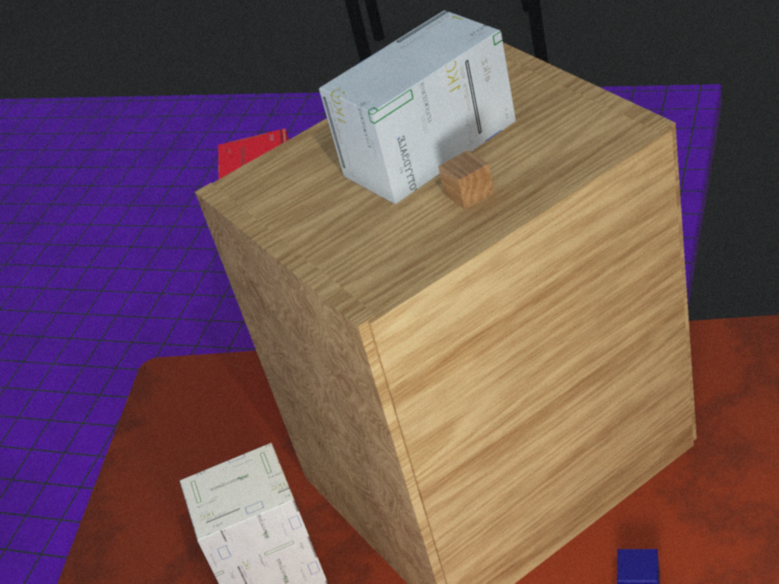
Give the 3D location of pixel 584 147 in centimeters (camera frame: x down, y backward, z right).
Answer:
(-10.1, -84.9, 13.6)

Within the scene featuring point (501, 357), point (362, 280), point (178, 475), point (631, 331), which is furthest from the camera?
point (178, 475)

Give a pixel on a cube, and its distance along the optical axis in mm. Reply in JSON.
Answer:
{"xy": [466, 179], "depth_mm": 811}

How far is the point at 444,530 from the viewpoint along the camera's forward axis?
2.945 ft

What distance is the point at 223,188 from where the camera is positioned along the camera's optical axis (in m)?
0.904

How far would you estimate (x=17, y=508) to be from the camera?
3.837ft

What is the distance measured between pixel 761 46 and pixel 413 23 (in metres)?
0.877

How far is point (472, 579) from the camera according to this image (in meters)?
0.947

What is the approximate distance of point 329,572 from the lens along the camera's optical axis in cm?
103.2

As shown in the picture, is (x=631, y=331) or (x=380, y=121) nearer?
(x=380, y=121)

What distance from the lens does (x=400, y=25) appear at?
10.220 ft

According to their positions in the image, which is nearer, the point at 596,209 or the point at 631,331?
the point at 596,209

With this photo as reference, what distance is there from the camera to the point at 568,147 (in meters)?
0.853

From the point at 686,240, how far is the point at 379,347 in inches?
23.13

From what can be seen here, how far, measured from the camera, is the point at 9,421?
126.6cm

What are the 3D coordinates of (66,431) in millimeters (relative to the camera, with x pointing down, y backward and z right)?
(142, -1237, -327)

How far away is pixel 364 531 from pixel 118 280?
1.720 ft

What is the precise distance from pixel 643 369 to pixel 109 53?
105.03 inches
